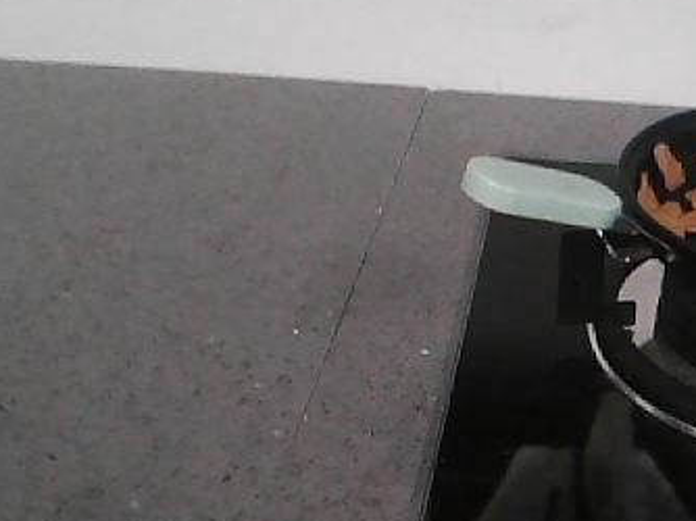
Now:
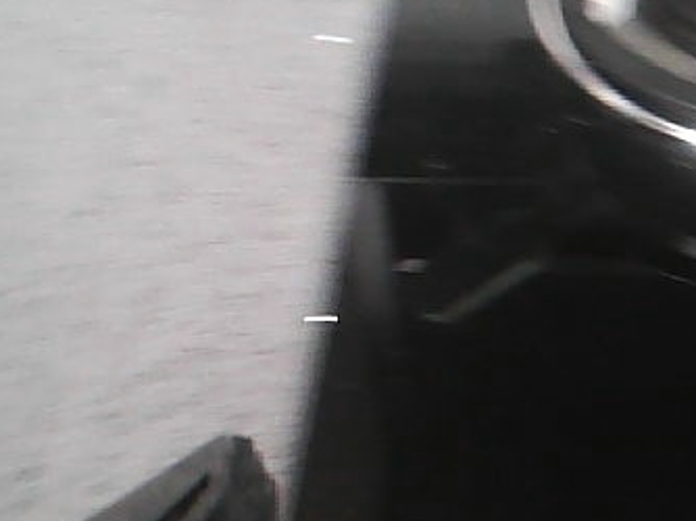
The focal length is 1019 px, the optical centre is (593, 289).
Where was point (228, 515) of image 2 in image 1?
on the gripper
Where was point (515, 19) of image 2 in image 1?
[573, 343]
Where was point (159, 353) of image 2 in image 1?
out of view
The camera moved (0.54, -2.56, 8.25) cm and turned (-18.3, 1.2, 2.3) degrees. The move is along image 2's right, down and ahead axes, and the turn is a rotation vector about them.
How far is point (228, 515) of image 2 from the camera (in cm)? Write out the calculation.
Same point in image 1: it moves with the camera, so can't triangulate
Depth by eye ≈ 9.4 cm
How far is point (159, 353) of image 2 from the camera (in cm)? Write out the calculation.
Same point in image 1: out of view, so can't triangulate
Depth by eye ≈ 29.2 cm
